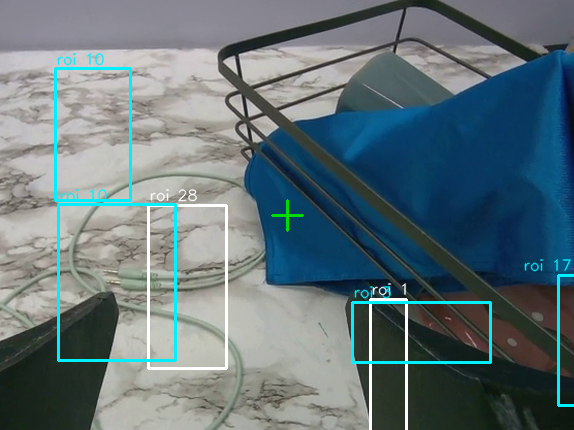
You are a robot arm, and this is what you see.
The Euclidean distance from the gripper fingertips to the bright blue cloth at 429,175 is 14 centimetres.
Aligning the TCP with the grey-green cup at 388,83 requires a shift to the right.
